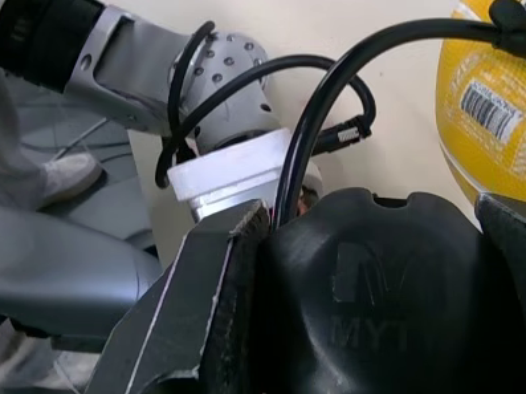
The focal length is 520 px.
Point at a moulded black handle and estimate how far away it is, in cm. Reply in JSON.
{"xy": [383, 330], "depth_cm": 7.3}
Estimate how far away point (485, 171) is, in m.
0.237
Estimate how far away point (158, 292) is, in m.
0.067
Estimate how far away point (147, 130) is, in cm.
31.4
